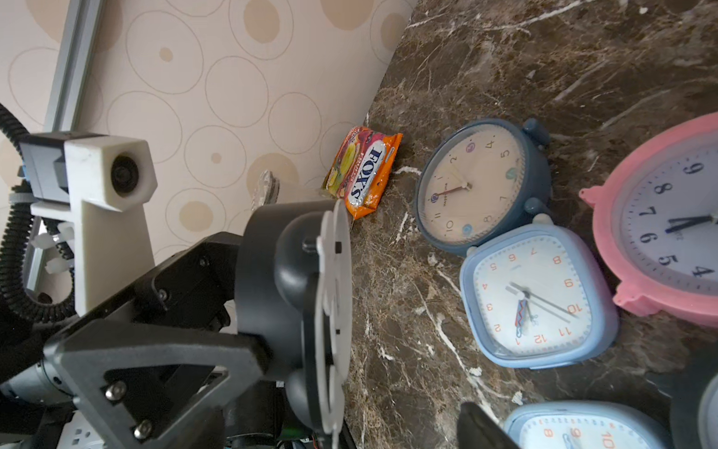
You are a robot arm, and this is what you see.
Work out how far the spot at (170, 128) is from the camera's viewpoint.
50.5 centimeters
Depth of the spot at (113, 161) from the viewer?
14.3 centimeters
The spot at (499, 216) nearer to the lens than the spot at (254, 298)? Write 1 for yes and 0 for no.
0
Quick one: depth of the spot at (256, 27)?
51.5 centimeters
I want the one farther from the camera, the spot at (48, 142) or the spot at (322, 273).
The spot at (48, 142)
